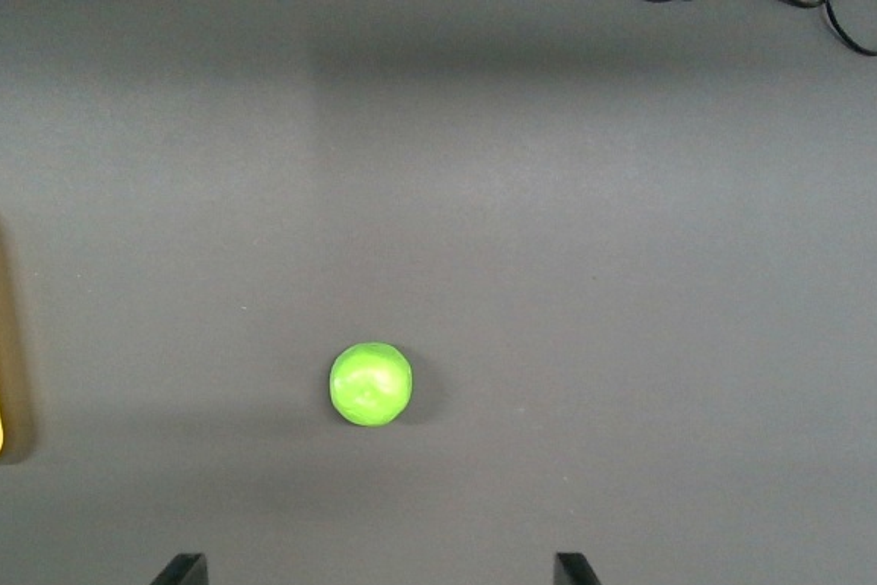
* **breadth of the apple:** 3.0 in
* **the apple depth estimate:** 20.7 in
